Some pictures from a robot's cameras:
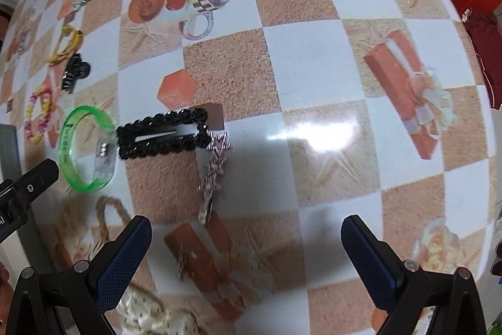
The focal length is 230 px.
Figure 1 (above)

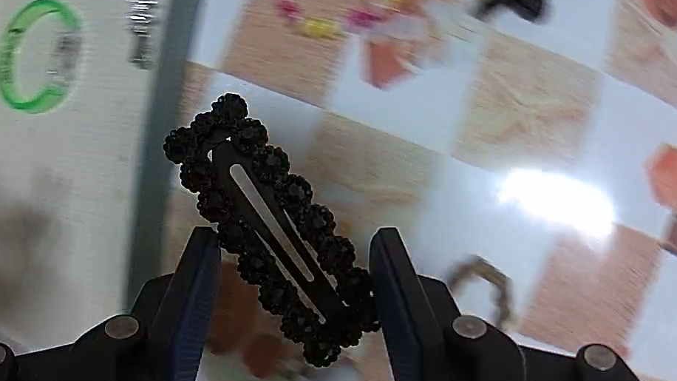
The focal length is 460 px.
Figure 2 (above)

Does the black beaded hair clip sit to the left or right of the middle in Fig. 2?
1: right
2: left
2
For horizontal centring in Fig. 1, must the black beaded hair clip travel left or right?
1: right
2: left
1
